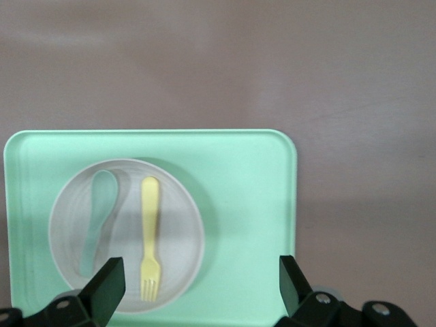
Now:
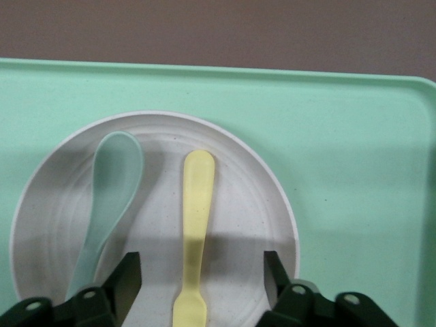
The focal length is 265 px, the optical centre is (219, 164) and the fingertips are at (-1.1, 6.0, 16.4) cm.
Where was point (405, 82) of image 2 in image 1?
[265, 132]
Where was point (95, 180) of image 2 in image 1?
[92, 196]
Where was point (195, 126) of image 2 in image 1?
[144, 165]
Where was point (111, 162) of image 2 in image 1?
[100, 187]
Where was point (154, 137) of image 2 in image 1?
[124, 170]
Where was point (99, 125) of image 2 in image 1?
[92, 166]
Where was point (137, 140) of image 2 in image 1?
[113, 174]
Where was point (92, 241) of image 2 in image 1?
[92, 227]
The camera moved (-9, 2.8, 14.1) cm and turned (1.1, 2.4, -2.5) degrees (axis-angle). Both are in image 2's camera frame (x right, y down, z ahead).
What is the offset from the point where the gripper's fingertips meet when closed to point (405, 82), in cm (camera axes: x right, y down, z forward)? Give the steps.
Match in image 1: (265, 132)
Lens distortion: small
Corrected for the turn = (265, 132) rotated by (-1.1, -2.4, 2.5) degrees = (255, 139)
Parallax in x = 255 - 405 = -150 px
Pixels from centre = 255 - 219 = 36 px
Depth = (focal length * move right - pixels from centre * move ahead) / parallax = (265 * (-9) - 36 * 14.1) / (-150) = (-2385 - 507.6) / (-150) = -2892.6 / (-150) = 19.3 cm
Right of the camera ≈ 13.7 cm
Down from the camera ≈ -6.1 cm
Offset = (right, down, depth) - fingertips = (13.7, -6.1, 19.3) - (-1.1, 6.0, 16.4) = (14.8, -12.1, 2.9) cm
If I closed now, would that point be between the fingertips? no
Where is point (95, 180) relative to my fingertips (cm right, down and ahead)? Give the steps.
Match in image 1: (92, 196)
Lens distortion: small
Corrected for the turn = (92, 196) rotated by (-1.1, -2.4, 2.5) degrees = (76, 196)
Parallax in x = 76 - 95 = -19 px
Pixels from centre = 76 - 219 = -143 px
Depth = (focal length * move right - pixels from centre * move ahead) / parallax = (265 * (-9) - (-143) * 14.1) / (-19) = (-2385 - (-2016.3)) / (-19) = -368.7 / (-19) = 19.4 cm
Right of the camera ≈ -9.2 cm
Down from the camera ≈ 1.2 cm
Offset = (right, down, depth) - fingertips = (-9.2, 1.2, 19.4) - (-1.1, 6.0, 16.4) = (-8.1, -4.8, 3.0) cm
If I closed now, would that point be between the fingertips? no
